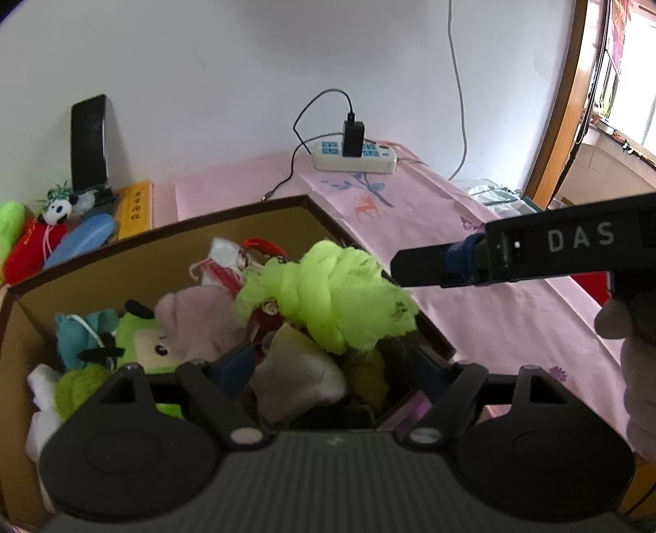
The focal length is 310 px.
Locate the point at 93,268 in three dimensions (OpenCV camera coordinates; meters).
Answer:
(-0.206, -0.003, 0.196)

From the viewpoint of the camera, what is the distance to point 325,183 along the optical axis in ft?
1.721

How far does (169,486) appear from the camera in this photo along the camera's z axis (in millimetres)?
39

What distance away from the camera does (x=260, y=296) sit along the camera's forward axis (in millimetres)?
178

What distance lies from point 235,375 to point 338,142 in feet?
1.905

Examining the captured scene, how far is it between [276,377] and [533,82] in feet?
4.172

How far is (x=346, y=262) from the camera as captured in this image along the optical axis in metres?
0.172

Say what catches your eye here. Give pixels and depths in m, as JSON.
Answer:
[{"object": "box", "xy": [123, 267], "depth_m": 0.214}, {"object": "desk", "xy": [492, 308], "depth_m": 0.337}]

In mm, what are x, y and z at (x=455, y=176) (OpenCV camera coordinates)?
(385, -316, 915)

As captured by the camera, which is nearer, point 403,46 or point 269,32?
point 269,32

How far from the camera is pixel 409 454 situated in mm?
53

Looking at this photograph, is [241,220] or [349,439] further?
[241,220]

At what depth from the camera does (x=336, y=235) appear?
0.248 meters

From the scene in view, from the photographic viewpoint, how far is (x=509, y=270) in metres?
0.078

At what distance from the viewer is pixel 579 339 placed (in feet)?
0.990

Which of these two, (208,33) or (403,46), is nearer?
(208,33)

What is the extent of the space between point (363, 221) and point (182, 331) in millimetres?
320
